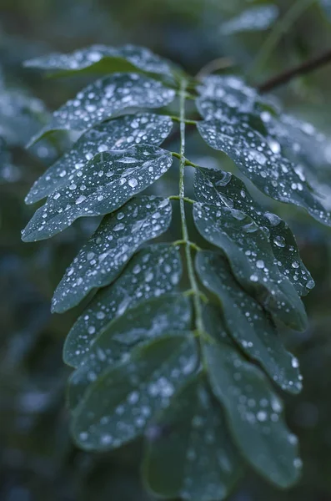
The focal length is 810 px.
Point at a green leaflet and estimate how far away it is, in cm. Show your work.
Position in the image: (252, 410)
Edge pixels: (207, 315), (290, 485)
Size in the image = sqrt((290 - 207)^2 + (485 - 315)^2) = 189 px
True size: about 4.1 cm
Distance = focal length * true size / size in the image = 810 * 4.1 / 189 = 17.6 cm
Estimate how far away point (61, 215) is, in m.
0.22
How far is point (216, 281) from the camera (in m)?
0.20
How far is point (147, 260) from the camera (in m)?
0.20
